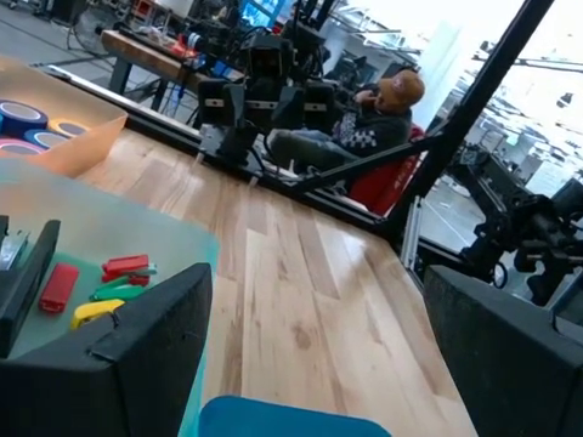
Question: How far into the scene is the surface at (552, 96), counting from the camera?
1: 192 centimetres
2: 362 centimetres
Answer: 2

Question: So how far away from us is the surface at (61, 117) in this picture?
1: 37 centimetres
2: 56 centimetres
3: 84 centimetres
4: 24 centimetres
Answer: 2

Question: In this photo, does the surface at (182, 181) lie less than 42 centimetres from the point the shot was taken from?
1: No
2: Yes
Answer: 1

